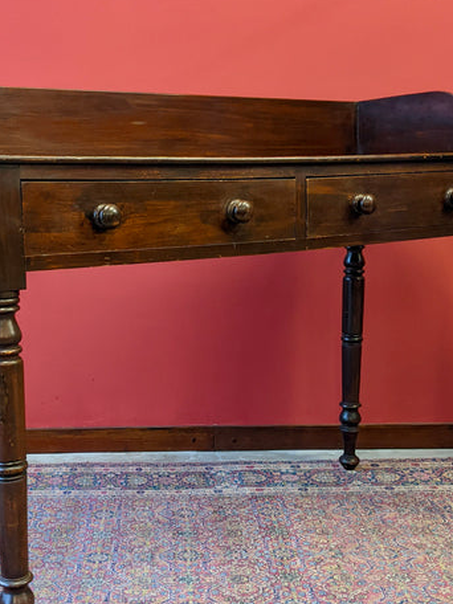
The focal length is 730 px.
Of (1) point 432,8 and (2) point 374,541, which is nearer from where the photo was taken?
(2) point 374,541

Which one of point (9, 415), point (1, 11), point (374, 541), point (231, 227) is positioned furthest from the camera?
point (1, 11)

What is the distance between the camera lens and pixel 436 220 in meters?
2.09

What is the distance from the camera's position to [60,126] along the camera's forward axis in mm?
2175

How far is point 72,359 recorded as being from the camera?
2729 mm

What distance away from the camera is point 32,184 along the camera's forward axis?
4.48 feet

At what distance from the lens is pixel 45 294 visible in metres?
2.70

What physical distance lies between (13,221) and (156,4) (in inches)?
61.0

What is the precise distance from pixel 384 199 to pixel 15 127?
1.08 metres

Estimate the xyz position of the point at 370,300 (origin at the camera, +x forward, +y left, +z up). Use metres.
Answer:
(2.81, -0.54, 0.01)

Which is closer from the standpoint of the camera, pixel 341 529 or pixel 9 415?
pixel 9 415

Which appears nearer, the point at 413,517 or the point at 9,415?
the point at 9,415

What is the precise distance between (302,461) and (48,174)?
5.54ft

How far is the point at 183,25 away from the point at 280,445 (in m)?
1.61

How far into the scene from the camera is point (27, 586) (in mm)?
1472

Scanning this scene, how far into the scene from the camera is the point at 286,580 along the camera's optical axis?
6.23ft

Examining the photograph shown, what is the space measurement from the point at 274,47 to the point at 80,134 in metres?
0.86

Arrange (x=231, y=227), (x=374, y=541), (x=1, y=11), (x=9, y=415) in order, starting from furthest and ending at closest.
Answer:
(x=1, y=11), (x=374, y=541), (x=231, y=227), (x=9, y=415)

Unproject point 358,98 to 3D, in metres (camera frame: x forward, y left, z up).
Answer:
(2.71, -0.48, 0.75)

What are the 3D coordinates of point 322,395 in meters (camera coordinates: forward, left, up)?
(2.84, -0.37, -0.36)

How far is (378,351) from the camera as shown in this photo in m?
2.84

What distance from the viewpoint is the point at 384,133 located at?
2557mm

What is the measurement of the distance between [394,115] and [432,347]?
900 millimetres
